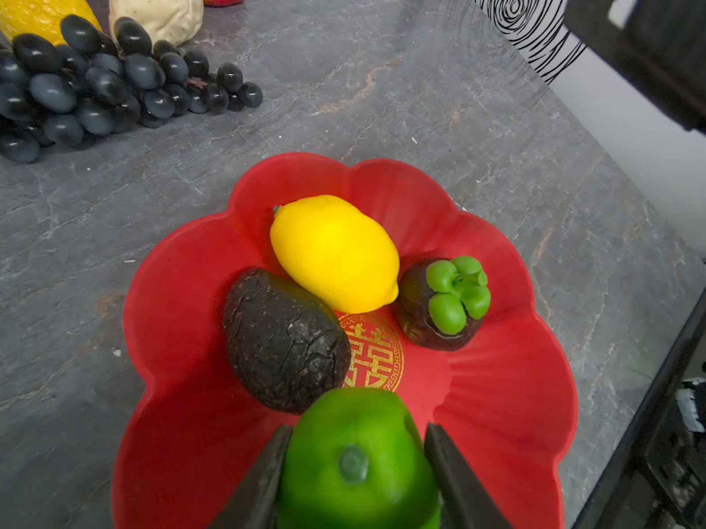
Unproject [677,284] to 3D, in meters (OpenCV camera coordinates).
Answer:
(0.411, 0.024, 0.362)

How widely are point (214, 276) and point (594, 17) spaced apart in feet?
0.706

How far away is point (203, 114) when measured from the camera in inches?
9.95

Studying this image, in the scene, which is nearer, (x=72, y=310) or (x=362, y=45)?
(x=72, y=310)

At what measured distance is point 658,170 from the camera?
0.446m

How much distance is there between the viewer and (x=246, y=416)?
0.163 meters

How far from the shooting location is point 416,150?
31.7 centimetres

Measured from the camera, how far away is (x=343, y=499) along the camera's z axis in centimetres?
7.0

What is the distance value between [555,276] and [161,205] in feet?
1.180

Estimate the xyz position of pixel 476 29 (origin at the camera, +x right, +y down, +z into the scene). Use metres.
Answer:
(0.205, -0.365, 0.489)

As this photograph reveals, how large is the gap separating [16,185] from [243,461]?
0.210 metres

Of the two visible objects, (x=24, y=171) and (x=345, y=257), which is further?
(x=24, y=171)

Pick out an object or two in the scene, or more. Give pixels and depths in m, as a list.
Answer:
- dark avocado (284, 342): 0.142 m
- yellow lemon (335, 254): 0.164 m
- green lime (357, 462): 0.072 m
- red flower-shaped fruit bowl (512, 403): 0.194 m

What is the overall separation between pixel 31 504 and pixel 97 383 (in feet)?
0.162

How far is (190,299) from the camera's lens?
160 mm

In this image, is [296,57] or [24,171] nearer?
[24,171]

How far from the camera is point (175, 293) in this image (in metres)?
0.153

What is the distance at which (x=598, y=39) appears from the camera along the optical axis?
126mm
